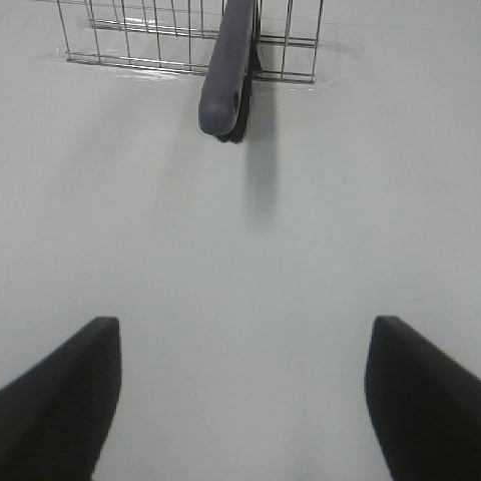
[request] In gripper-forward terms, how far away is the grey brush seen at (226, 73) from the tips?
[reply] About 0.282 meters.
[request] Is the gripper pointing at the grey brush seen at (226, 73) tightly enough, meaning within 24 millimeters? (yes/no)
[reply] No.
